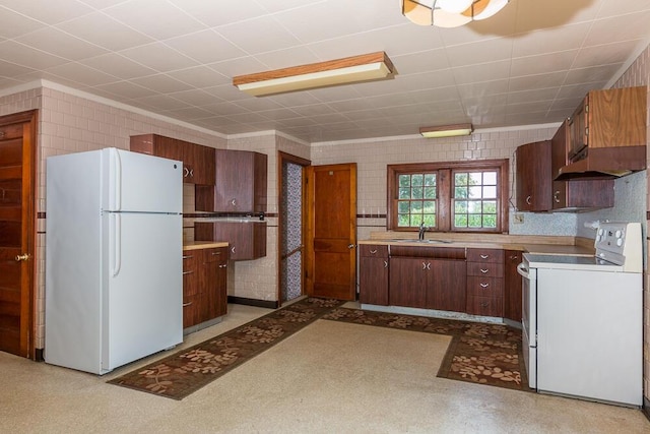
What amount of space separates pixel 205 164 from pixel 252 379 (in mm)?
2726

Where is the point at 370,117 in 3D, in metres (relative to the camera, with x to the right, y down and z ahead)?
(0.54, -1.19, 4.63)

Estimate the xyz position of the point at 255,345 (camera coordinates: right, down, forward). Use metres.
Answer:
(-0.68, 1.24, 3.76)

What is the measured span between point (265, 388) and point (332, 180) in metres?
3.71

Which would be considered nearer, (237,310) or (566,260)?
(566,260)

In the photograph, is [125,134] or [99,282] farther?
[125,134]

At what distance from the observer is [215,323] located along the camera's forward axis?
4.48 meters

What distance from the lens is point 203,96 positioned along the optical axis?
3.82 metres

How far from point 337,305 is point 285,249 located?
3.89 ft

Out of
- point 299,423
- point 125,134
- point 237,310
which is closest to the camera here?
point 299,423

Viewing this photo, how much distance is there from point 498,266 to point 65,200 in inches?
174

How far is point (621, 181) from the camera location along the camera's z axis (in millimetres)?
3156

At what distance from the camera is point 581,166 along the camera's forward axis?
9.04ft

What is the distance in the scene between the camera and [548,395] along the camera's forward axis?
2734mm

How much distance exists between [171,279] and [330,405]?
74.3 inches

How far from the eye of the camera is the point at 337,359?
342 centimetres

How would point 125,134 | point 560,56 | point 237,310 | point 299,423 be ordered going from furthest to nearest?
point 237,310
point 125,134
point 560,56
point 299,423

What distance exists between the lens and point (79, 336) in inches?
122

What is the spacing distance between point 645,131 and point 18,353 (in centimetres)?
523

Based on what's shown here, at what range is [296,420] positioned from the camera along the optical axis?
7.89ft

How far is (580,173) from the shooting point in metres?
3.18

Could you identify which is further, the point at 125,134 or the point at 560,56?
the point at 125,134

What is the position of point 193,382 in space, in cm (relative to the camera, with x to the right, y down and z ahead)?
(-99, 124, 291)
